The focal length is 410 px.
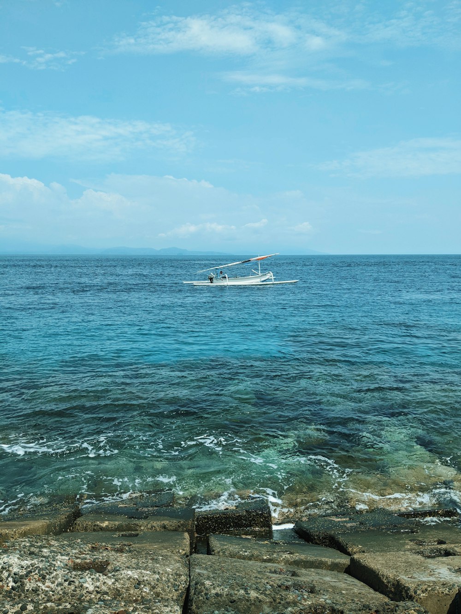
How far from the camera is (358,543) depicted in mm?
6504

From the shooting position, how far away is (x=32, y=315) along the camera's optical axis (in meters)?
34.3

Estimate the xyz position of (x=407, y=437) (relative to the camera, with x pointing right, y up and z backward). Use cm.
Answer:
(551, -408, -1274)

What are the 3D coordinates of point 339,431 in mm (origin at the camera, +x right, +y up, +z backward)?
(3522, -4004, -13156)

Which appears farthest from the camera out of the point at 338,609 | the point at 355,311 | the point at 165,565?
the point at 355,311

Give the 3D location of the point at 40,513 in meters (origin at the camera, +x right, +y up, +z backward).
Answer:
(-3.70, -4.02, -7.96)

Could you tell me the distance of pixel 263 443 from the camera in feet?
40.8

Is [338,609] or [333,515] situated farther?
[333,515]

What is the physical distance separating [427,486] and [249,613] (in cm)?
761

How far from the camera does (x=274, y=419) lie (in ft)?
46.3

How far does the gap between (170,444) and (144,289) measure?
164ft

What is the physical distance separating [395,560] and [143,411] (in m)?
10.8

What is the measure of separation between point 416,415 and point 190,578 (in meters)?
11.9

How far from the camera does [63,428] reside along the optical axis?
1351cm

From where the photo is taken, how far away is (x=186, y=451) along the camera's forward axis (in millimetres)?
11953

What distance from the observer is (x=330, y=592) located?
15.1 ft

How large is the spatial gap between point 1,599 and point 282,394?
1315cm

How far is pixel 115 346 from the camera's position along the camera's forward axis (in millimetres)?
24203

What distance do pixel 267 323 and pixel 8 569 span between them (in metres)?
28.6

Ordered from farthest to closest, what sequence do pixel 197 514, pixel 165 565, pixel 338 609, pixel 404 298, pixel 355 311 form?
pixel 404 298 → pixel 355 311 → pixel 197 514 → pixel 165 565 → pixel 338 609

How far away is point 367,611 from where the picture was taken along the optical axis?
166 inches

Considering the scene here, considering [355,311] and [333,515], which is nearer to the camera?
[333,515]
